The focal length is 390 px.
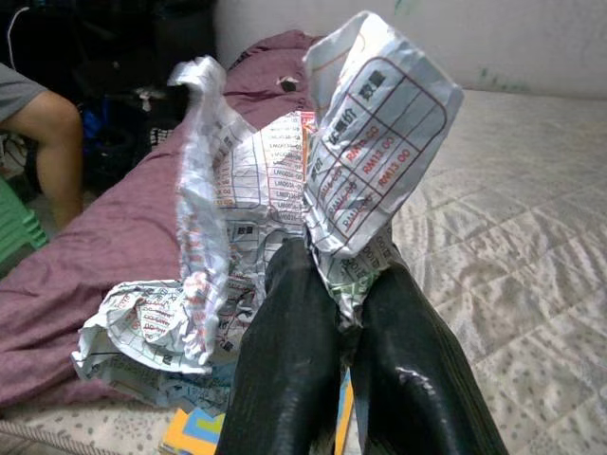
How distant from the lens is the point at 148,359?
106 mm

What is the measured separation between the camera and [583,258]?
0.62 meters

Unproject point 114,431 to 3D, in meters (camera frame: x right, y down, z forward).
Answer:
(-0.192, 0.212, 0.396)

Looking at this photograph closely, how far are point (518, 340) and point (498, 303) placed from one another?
0.204 ft

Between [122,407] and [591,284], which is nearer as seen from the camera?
[122,407]

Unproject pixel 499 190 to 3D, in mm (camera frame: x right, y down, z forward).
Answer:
(403, -72, 784)

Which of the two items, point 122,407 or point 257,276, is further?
point 122,407

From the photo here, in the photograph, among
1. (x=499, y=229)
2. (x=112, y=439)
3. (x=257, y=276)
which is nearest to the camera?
(x=257, y=276)

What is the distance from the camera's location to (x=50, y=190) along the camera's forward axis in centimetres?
103.8

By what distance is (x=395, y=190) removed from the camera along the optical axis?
0.06 m

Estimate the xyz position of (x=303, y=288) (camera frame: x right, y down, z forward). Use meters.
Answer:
(0.000, 0.010, 0.063)

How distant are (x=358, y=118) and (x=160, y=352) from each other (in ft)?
0.27

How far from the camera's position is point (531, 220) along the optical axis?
703 mm

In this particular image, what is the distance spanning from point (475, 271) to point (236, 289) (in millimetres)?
574

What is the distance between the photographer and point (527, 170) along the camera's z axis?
846 millimetres

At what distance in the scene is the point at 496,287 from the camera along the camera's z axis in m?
0.57

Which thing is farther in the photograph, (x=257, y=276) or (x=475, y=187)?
(x=475, y=187)

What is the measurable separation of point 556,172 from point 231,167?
0.94m

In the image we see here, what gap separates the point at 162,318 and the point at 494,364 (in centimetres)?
47.4

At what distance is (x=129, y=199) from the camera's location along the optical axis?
72.5 cm

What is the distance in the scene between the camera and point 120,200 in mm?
724

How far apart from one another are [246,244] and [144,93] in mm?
1245

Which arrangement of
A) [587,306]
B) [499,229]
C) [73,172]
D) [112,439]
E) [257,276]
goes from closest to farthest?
[257,276]
[112,439]
[587,306]
[499,229]
[73,172]
